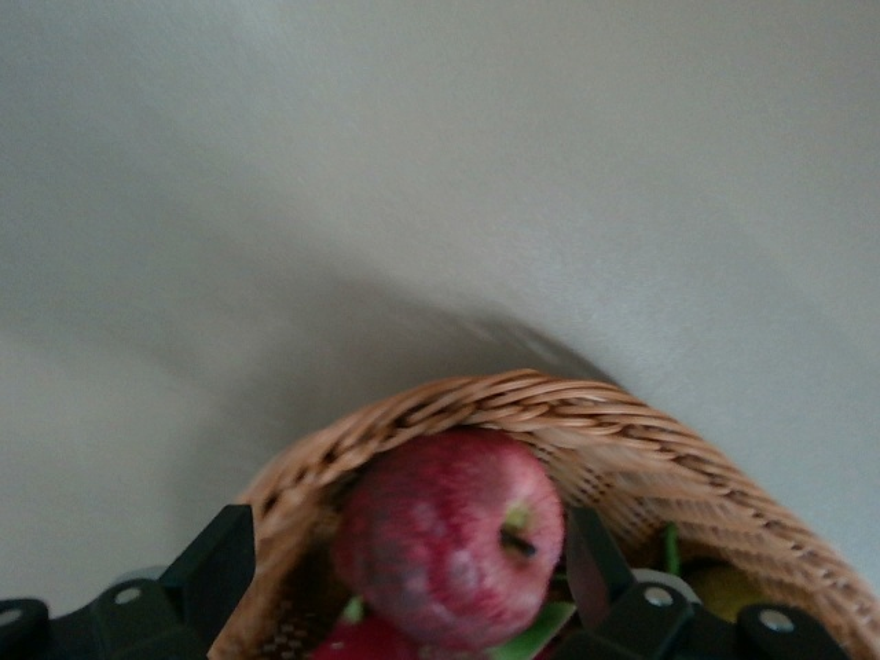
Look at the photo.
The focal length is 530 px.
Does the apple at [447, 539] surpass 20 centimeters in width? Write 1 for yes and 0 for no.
0

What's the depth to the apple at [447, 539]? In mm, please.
About 165 millimeters.

